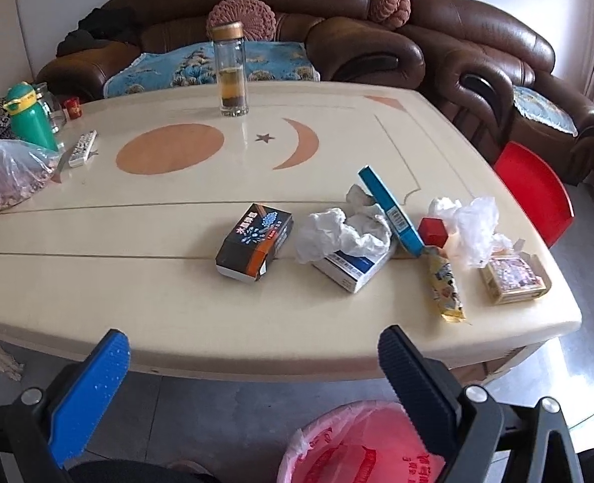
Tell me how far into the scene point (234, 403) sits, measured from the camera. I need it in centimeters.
Estimated at 63.4 cm.
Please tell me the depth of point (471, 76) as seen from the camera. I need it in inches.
It's 43.2 in away.
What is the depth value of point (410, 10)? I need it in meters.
The camera is 1.401 m from point (410, 10).
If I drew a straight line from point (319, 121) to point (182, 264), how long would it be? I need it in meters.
Close to 0.424 m.
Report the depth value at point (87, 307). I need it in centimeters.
Approximately 27.6 cm.
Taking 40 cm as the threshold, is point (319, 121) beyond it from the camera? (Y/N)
Y
